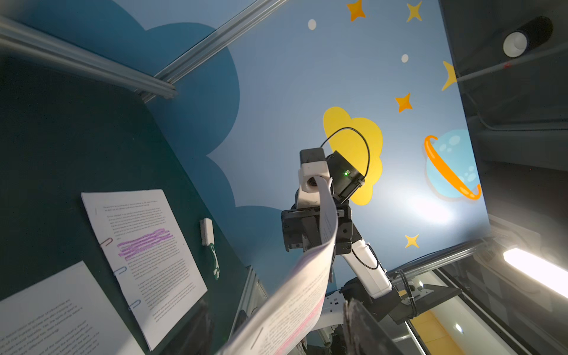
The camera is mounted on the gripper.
What's the z-distance of the surface at (85, 212) from the camera? Measure in centimetres.
35.6

Is the surface at (91, 57) less than 30 centimetres away from where the picture was taken?
No

Estimate the camera's range to the surface at (228, 92). Measure in centimetres.
66.7

depth of the surface at (206, 301)
Measure in centimetres.
54.0

Find the real distance, not the image one, between the surface at (91, 57) and the surface at (343, 201). Measure in centimetres.
55.5

What distance is the surface at (50, 319) from the camera at? Measure in centimetres.
26.3

Depth order question: does the surface at (453, 221) come after the surface at (343, 201) going away from the camera?
Yes

